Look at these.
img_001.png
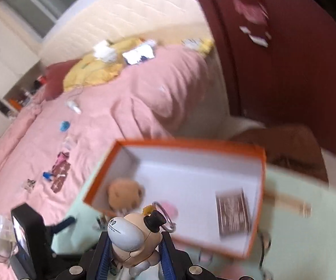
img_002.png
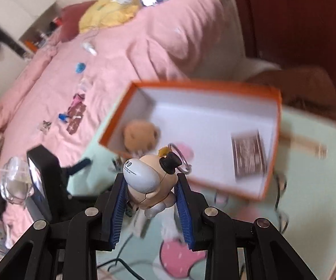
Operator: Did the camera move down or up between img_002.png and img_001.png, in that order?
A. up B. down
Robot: A
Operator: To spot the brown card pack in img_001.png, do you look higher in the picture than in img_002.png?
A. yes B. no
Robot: B
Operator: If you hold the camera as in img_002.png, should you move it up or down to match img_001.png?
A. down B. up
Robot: B
